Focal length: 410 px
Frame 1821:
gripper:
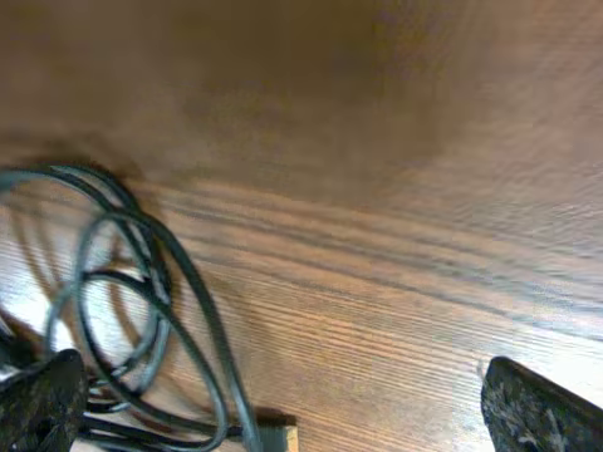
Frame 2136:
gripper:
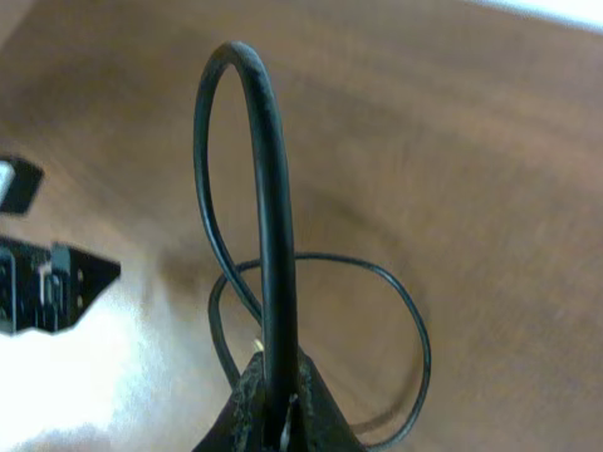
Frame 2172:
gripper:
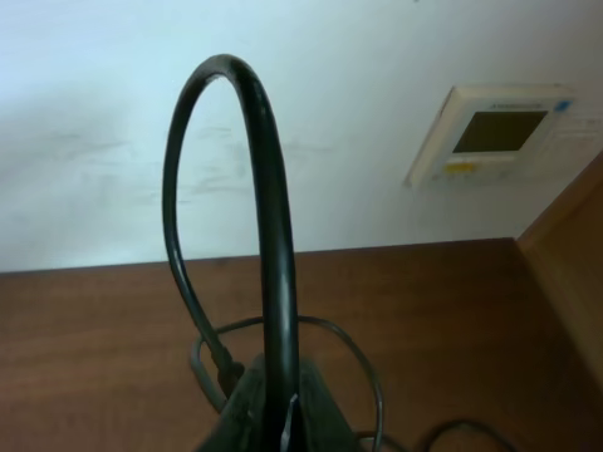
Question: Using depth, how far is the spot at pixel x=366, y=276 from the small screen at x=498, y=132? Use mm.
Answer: 238mm

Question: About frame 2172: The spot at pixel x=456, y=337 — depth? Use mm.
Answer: 515mm

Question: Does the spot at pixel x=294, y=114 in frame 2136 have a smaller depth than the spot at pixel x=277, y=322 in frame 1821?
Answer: no

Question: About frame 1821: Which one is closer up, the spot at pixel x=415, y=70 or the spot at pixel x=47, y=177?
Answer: the spot at pixel x=415, y=70

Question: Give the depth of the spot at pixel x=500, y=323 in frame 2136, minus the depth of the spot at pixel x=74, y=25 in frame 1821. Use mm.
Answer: 139mm

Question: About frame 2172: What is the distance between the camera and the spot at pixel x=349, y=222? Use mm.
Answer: 519mm

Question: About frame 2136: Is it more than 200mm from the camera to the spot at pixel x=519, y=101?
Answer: yes

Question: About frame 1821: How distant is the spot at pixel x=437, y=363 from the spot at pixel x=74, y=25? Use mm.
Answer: 221mm

